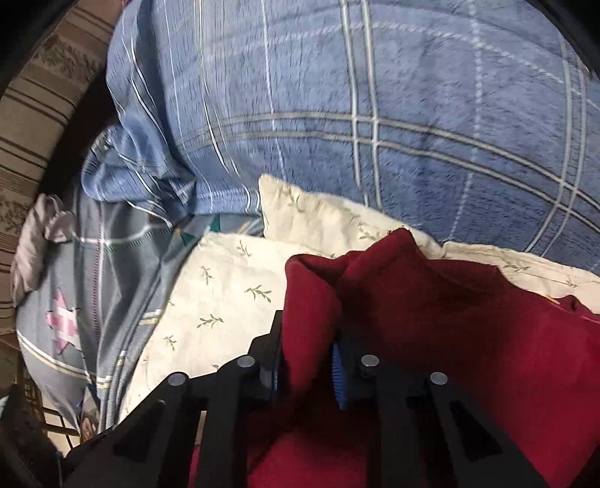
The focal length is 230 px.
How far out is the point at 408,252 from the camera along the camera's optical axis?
0.470 ft

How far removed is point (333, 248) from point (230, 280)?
8.5cm

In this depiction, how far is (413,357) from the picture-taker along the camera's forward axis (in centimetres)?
11.1

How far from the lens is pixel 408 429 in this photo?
47 millimetres

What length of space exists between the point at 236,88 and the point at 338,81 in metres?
0.105

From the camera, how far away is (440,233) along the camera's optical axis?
0.167 m

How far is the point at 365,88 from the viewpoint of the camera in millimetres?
130

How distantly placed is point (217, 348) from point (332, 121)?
0.189m

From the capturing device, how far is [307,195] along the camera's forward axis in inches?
7.28

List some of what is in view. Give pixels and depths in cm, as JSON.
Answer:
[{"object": "dark red garment", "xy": [469, 323], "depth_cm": 11.0}, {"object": "blue plaid blanket", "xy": [375, 113], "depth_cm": 13.9}]

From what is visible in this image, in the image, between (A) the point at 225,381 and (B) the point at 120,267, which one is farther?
(B) the point at 120,267

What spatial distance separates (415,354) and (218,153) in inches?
10.76

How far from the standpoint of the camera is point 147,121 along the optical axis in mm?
230

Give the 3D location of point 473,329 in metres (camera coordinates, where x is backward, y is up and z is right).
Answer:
(-0.106, -0.044, 0.102)

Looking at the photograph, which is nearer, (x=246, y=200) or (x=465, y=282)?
(x=465, y=282)

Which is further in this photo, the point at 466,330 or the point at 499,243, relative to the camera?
the point at 499,243

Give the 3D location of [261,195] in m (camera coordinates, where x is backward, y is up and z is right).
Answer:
(-0.213, 0.058, -0.040)

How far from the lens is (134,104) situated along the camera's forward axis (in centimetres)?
21.0
